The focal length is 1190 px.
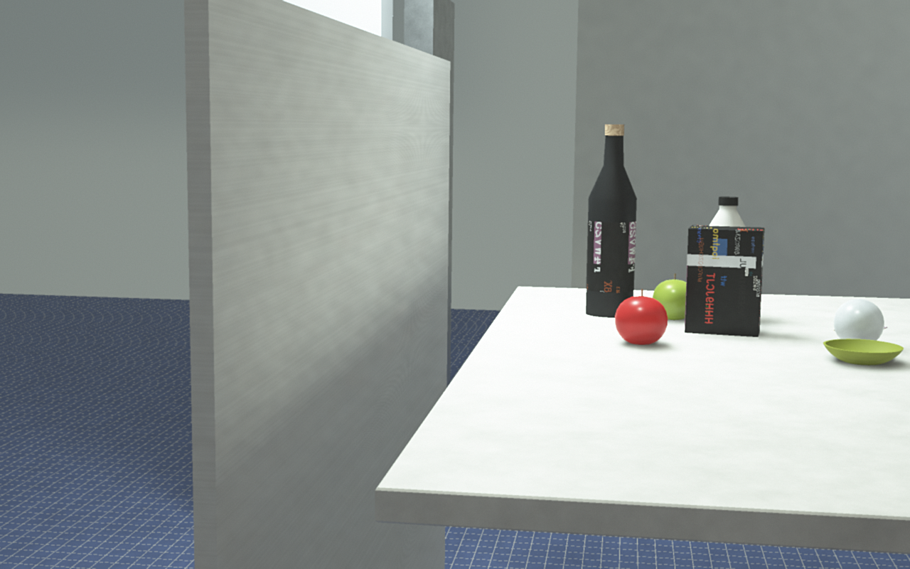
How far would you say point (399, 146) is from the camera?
5.670 feet

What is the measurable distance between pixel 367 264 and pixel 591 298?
471 millimetres

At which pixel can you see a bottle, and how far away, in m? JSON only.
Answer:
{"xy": [611, 232], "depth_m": 1.847}

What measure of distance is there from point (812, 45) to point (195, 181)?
444.2 centimetres

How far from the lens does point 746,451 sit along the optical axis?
3.616 feet

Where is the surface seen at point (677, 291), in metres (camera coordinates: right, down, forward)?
(0.340, 0.010, 1.817)

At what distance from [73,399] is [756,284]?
3059mm

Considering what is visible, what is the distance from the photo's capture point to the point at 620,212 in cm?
184.3

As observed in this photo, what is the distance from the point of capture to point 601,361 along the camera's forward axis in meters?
1.515

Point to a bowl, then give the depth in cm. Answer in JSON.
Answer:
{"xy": [863, 345], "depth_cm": 157.1}

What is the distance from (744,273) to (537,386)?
481 millimetres

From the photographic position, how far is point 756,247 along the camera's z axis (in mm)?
1690

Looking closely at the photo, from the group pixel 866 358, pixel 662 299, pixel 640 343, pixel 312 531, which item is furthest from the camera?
pixel 662 299

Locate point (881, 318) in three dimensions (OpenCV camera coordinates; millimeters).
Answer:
(580, 46, 1612)

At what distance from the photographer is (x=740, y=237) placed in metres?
1.694

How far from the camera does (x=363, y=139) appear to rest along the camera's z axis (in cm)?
149.6

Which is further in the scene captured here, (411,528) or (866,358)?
(411,528)

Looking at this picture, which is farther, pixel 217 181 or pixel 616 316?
pixel 616 316

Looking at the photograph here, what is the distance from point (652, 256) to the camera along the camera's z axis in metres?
6.069
